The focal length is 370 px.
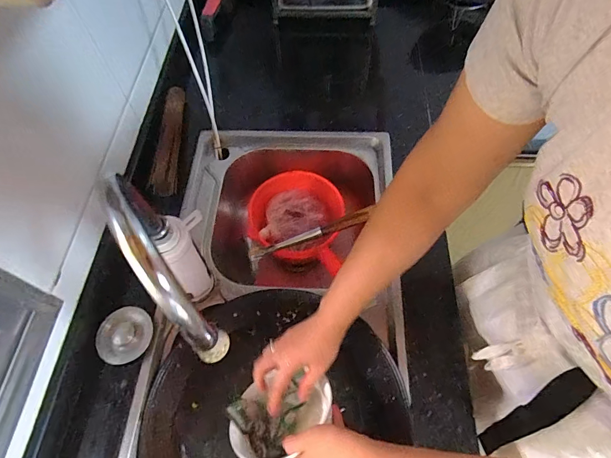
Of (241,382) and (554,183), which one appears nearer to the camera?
(554,183)

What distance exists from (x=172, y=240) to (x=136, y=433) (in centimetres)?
28.9

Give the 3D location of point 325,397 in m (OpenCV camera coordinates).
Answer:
(0.028, 0.243, 0.532)

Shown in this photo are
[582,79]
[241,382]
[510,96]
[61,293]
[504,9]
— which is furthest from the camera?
[241,382]

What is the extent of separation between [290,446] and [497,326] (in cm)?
31.3

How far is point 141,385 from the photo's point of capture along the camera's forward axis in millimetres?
547

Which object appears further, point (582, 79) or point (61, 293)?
point (61, 293)

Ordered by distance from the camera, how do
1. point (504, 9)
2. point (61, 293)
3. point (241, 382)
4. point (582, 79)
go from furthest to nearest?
point (241, 382), point (61, 293), point (504, 9), point (582, 79)

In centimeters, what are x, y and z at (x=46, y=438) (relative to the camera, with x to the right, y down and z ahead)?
(-34.2, 27.7, 48.5)

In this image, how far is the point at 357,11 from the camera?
36.15 inches

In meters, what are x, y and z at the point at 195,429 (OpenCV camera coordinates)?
(-0.164, 0.300, 0.550)

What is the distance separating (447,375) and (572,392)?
17.9 cm

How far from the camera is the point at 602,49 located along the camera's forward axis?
0.213 meters

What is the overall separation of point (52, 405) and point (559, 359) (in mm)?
637

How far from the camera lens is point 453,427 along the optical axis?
49.9 cm

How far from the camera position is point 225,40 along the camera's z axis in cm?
94.8

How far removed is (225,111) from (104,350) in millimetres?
769

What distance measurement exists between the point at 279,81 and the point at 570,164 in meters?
0.920

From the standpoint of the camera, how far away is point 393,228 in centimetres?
43.8

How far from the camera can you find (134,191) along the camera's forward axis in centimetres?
38.9

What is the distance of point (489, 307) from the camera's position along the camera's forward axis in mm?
534

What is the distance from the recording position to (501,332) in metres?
0.494
